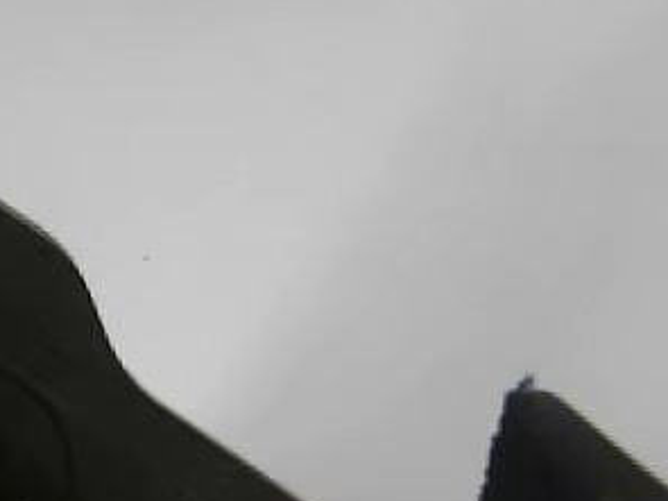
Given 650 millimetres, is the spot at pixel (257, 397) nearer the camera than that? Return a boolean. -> true
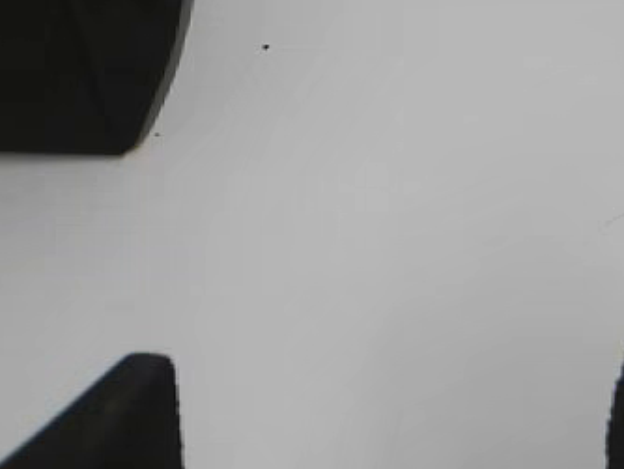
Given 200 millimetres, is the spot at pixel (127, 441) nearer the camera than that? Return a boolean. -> true
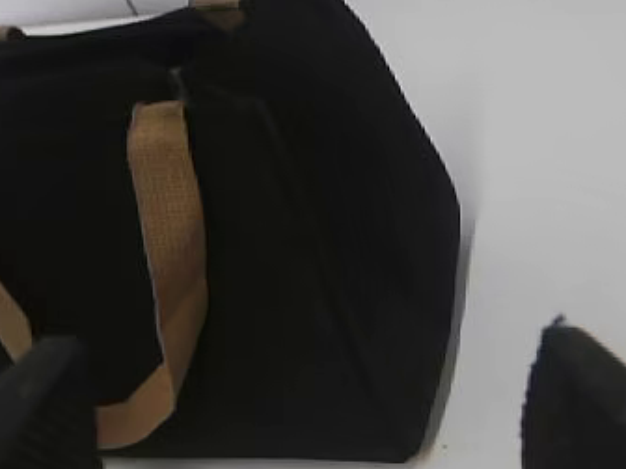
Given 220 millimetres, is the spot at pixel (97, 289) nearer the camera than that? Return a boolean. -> false
